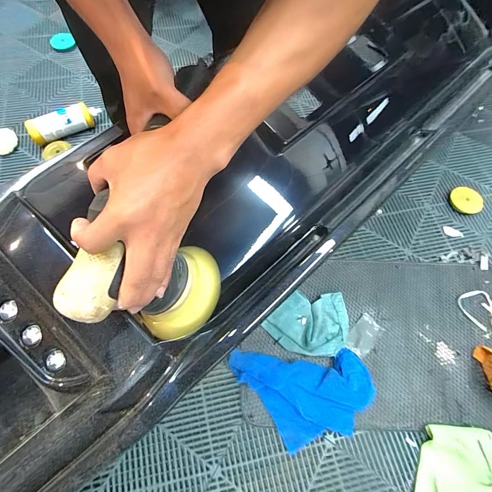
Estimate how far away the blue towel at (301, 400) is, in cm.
70.3
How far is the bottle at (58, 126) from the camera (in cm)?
101.5
